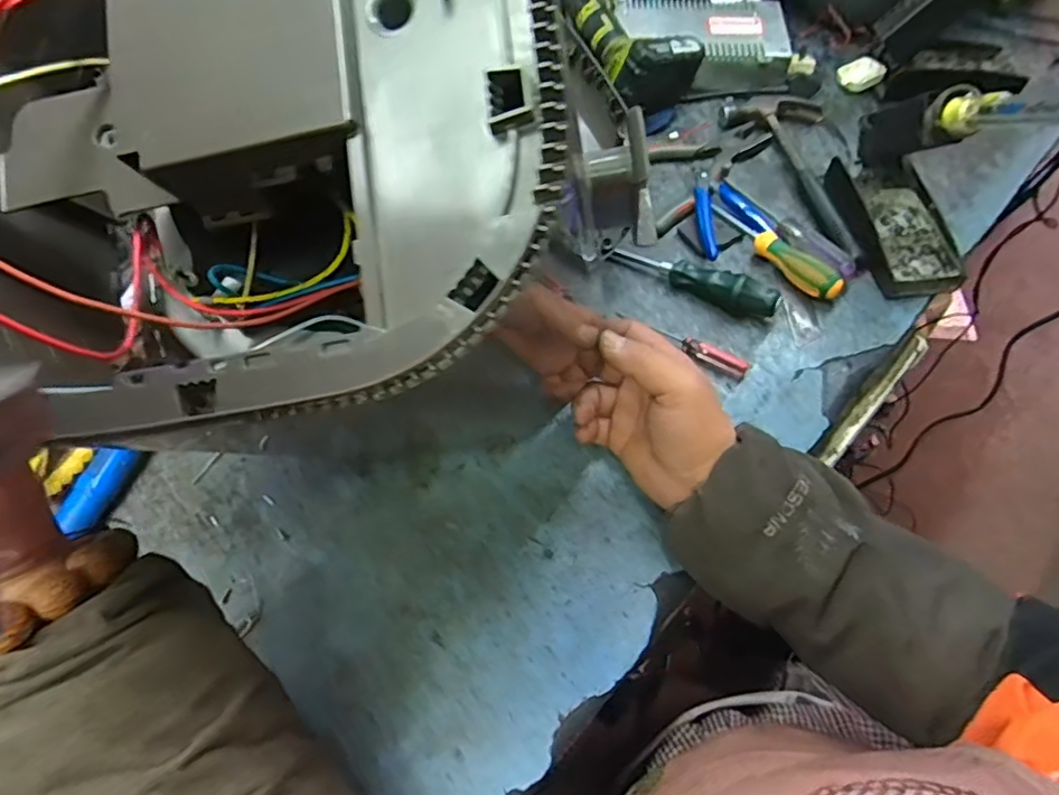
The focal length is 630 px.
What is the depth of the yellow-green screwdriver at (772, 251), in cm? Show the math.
Edge pixels: (713, 212), (845, 289)
Real span across the line of sight ≈ 14.3 cm
Apparent span = √((845 - 713)² + (289 - 212)²) = 153 px
Distance from the camera = focal length · real span / apparent span = 630 · 14.3 / 153 = 58.9 cm
